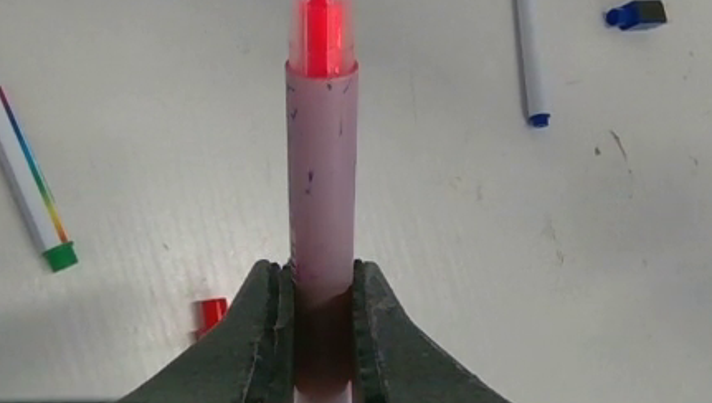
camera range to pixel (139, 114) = 25.7 centimeters
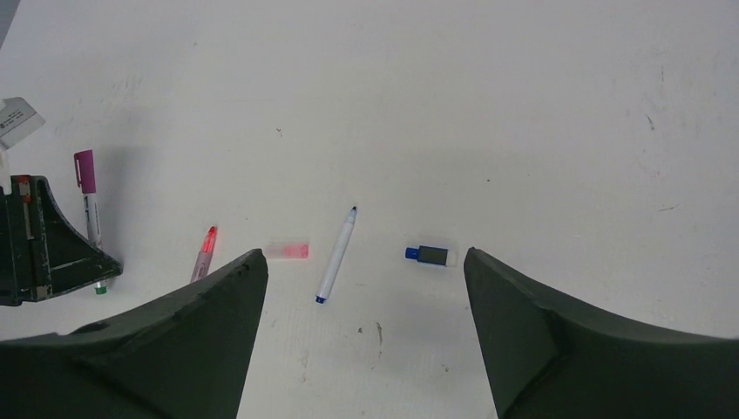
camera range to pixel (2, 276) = 27.8 centimeters
